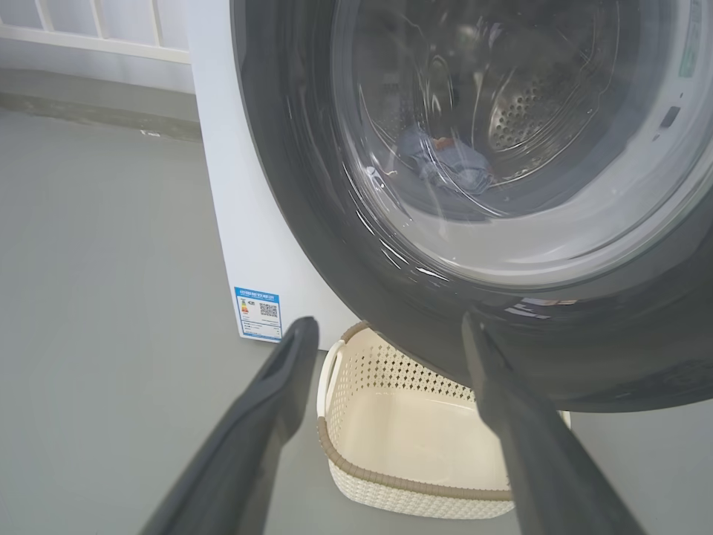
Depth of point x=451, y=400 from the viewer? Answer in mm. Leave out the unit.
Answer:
562
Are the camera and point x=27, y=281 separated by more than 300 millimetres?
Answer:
yep
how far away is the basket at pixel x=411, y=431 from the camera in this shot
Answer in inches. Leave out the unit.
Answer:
20.8
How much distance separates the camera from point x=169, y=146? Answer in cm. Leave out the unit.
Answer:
111.6
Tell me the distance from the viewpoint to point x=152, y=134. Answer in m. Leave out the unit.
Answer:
1.133
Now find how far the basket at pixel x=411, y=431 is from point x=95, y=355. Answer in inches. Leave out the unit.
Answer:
19.3
